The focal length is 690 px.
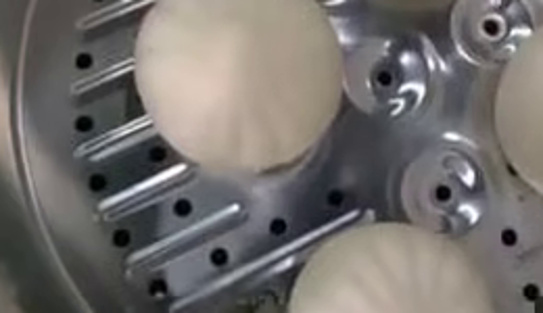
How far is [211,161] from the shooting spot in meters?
0.254

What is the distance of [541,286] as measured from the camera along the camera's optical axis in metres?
0.259

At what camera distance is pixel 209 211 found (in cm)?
27.0

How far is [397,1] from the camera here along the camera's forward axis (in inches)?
11.05

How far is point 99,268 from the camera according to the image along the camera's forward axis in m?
0.265

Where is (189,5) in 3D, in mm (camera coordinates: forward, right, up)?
(242, -27, 52)

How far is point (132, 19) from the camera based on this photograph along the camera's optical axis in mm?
284

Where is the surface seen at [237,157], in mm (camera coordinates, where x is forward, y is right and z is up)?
(250, -11, 0)

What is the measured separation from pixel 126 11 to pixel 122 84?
3.0cm

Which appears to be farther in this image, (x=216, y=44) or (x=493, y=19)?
(x=493, y=19)

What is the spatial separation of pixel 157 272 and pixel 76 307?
3.1cm

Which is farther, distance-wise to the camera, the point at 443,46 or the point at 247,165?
the point at 443,46

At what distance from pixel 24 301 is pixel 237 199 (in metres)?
0.087

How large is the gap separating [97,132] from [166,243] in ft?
0.167

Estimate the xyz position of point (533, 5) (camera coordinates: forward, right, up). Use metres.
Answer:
(0.276, 0.111, 0.064)

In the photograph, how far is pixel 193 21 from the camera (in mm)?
239

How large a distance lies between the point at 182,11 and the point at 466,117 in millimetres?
118

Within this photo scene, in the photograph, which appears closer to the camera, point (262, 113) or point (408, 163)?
point (262, 113)

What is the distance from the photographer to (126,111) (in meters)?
0.278

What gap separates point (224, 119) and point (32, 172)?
7.7cm

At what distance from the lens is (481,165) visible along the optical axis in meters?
0.268
